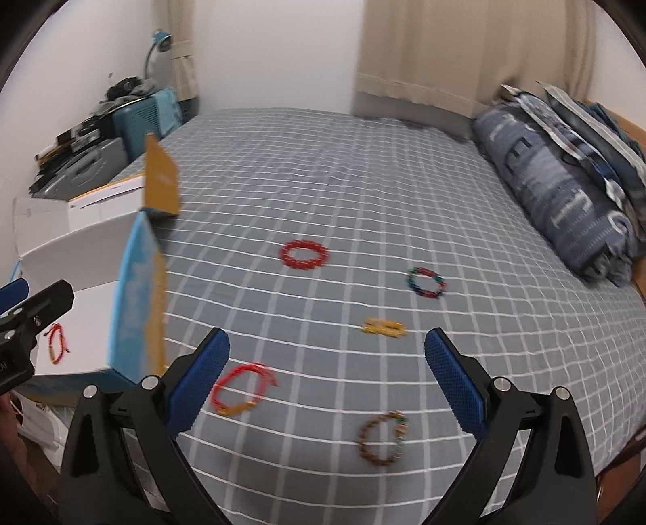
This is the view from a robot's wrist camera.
Q: Is the camera more than 1 m away from the bed located at x=363, y=194? (yes/no)
A: No
Q: what's the real distance the bed located at x=363, y=194 to the spot at x=198, y=199
Use meters. Use a full sentence.
A: The estimated distance from the spot at x=198, y=199 to the bed located at x=363, y=194 is 0.405 m.
Q: What's the distance to the spot at x=351, y=467 from the camera position? Use meters. Use a full sentence.
A: The image puts the spot at x=351, y=467 at a depth of 0.186 m.
Q: Need depth of the spot at x=266, y=429 from the camera. Use meters. Use a full sentence.
A: The distance between the lens and the spot at x=266, y=429 is 0.213 m.
Q: How much greater is the camera distance to the spot at x=534, y=179 than to the spot at x=173, y=271? Use meters. Use a full sentence.
A: The difference in camera distance, the spot at x=534, y=179 minus the spot at x=173, y=271, is 0.198 m.
